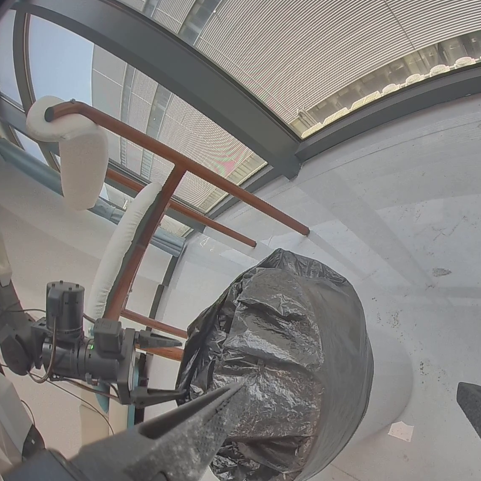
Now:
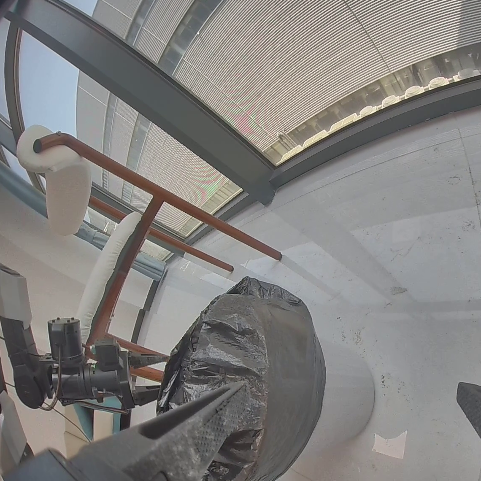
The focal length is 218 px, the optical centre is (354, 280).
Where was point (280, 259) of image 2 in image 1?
[308, 235]
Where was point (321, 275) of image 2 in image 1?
[354, 253]
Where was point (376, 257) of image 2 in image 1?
[416, 236]
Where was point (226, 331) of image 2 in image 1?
[266, 314]
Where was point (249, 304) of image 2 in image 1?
[295, 283]
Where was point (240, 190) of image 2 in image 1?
[264, 163]
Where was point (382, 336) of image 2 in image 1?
[422, 320]
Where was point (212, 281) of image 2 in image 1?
[232, 257]
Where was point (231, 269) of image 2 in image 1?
[254, 245]
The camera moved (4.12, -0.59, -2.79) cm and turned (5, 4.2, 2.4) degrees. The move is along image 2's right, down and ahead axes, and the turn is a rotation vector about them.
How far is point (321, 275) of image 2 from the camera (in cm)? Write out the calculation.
In image 1: (354, 253)
Lens distortion: small
Corrected for the turn = (354, 253) rotated by (-5, -4.2, -2.4) degrees = (337, 272)
Shift in x = 337 - 321 = 16 px
Pixels from centre = 337 - 354 = -17 px
Depth = (focal length * move right - pixels from centre * move ahead) / shift = (218 * 4.12 - (-17) * (-2.79)) / 16 = (898.16 - 47.43) / 16 = 850.73 / 16 = 53.2 cm
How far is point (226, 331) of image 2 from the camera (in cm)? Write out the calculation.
In image 1: (266, 314)
Lens distortion: too large to triangulate
Estimated depth ~ 17.7 cm
